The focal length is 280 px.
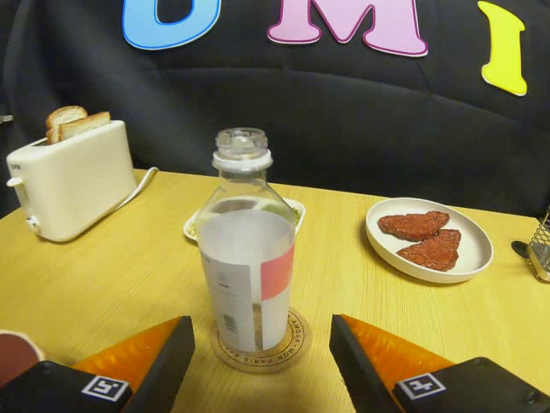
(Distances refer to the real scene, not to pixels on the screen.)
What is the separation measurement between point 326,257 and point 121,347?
0.256 m

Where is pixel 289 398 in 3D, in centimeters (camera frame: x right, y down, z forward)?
(1.2, 16.6, 16.2)

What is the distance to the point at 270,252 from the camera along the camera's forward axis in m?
0.141

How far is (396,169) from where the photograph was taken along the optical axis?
0.591 meters

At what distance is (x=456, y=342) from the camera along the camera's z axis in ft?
0.626

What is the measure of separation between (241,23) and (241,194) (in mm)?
563

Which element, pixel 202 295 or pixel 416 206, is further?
pixel 416 206

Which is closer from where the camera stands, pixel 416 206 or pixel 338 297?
pixel 338 297

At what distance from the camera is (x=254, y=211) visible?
5.33 inches

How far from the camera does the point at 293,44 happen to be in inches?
19.22

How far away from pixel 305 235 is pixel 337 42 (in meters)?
0.454

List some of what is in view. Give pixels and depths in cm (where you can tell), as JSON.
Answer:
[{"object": "white plate", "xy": [428, 238], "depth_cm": 35.8}, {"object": "clear bottle", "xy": [247, 258]}, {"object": "wooden table", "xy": [98, 291], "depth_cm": 26.8}, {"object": "white toaster", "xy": [73, 180], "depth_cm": 34.3}, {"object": "small white dish", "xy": [195, 225]}, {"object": "round coaster", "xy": [292, 346], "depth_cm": 20.7}]

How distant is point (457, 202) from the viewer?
1.967ft

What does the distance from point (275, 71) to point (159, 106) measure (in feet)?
0.976

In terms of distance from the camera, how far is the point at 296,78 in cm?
52.8

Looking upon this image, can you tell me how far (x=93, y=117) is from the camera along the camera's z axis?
0.390 metres

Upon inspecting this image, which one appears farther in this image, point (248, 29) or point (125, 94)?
point (125, 94)

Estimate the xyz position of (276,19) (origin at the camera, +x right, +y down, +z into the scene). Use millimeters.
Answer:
(7, -452, 460)
